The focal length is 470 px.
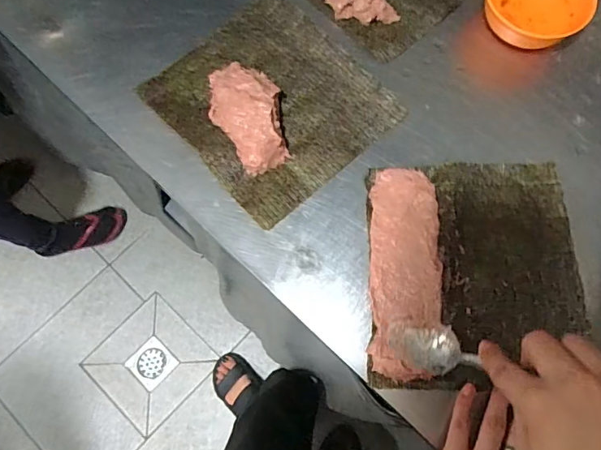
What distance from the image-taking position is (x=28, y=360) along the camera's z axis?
1.22m

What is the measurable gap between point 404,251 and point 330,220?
0.241 feet

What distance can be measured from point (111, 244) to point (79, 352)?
0.29 m

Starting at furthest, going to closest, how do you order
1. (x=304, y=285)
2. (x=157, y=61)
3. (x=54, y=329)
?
1. (x=54, y=329)
2. (x=157, y=61)
3. (x=304, y=285)

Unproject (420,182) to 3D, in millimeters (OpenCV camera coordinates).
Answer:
(111, -40, 437)

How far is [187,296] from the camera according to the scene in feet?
4.10

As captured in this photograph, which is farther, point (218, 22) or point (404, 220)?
point (218, 22)

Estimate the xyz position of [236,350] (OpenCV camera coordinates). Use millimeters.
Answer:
(-161, 319, 1206)

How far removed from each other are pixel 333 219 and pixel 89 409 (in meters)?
1.04

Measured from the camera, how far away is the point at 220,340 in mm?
1213

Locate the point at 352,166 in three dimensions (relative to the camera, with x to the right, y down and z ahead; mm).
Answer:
(50, -56, 452)

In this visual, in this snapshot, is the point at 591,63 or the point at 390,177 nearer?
the point at 390,177

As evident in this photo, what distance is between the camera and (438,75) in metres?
0.48

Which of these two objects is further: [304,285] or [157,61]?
[157,61]

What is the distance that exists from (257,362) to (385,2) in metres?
0.91

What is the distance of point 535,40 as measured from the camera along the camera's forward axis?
1.570 feet

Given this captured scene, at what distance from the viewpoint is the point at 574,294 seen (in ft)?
1.33

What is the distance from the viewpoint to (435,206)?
430 mm

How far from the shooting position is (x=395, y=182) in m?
0.44

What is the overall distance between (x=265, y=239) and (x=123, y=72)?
8.81 inches

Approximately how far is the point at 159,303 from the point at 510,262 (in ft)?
3.35

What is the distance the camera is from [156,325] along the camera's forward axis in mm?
1242

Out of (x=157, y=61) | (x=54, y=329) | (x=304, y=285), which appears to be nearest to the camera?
(x=304, y=285)
